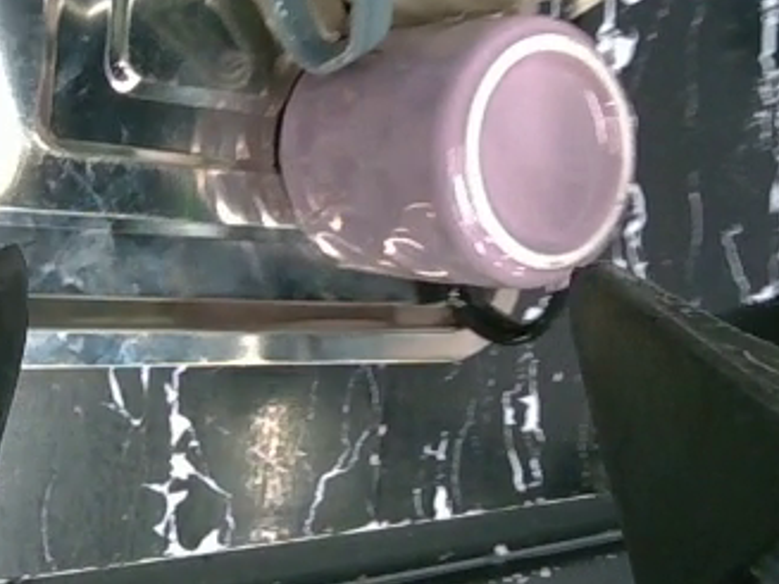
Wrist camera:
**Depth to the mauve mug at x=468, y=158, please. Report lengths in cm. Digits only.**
26.0

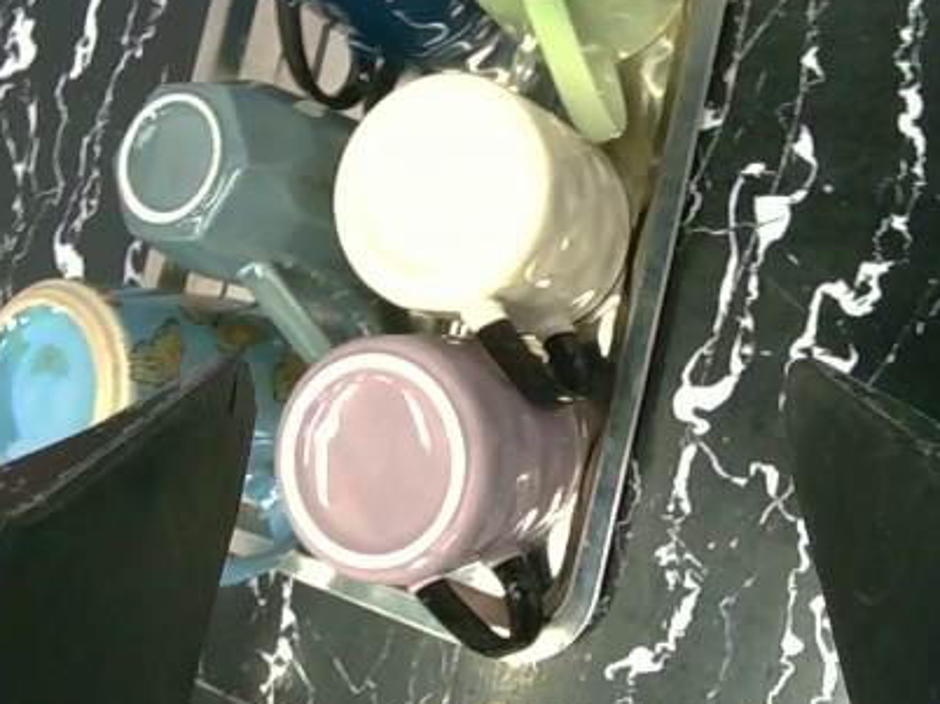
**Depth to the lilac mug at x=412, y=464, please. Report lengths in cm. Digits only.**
29.7

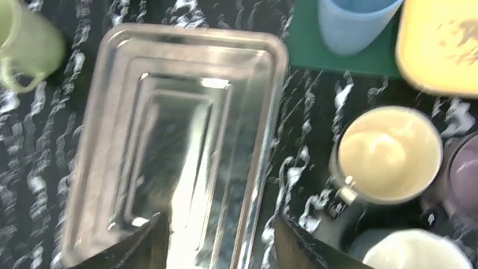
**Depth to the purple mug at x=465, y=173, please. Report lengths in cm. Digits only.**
26.4

